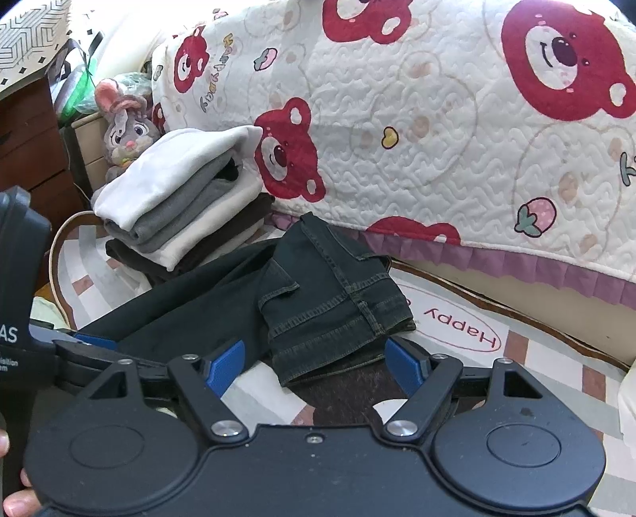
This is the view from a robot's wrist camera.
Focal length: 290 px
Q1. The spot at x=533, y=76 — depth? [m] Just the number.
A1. 0.265

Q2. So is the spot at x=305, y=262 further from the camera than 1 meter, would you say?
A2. nope

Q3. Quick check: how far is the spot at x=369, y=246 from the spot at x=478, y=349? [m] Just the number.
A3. 0.300

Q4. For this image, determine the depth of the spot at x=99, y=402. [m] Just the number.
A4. 0.055

